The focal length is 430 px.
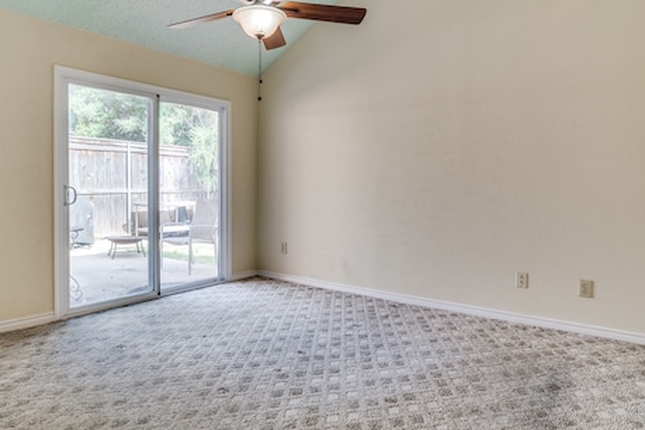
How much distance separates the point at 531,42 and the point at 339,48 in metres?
1.71

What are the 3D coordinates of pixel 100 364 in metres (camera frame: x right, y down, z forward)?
(-1.33, 0.89, 2.55)

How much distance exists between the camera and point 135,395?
221 cm

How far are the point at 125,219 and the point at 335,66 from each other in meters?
2.50

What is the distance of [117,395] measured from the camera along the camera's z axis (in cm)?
220

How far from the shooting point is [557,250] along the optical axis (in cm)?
336

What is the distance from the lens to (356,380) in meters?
2.47

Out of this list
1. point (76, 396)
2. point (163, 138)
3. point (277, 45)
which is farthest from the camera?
point (163, 138)

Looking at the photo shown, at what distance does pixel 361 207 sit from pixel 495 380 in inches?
80.3

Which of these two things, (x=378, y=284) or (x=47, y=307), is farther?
(x=378, y=284)

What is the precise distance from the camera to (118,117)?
3627 millimetres

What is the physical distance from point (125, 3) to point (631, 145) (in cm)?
382

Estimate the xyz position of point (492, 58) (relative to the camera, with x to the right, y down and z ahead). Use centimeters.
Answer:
(135, -126, 350)

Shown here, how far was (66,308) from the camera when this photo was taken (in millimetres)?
3364

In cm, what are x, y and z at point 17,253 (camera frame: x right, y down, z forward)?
(-226, 29, 305)

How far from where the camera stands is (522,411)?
2195mm

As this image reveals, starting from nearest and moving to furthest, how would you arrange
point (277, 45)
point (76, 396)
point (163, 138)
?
point (76, 396)
point (277, 45)
point (163, 138)

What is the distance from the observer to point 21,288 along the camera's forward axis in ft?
10.2

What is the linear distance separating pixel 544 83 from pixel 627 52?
51cm

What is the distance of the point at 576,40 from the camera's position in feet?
10.4

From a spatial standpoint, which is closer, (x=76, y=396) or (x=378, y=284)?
(x=76, y=396)

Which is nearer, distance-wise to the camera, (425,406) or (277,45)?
(425,406)

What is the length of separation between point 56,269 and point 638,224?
4.22 metres
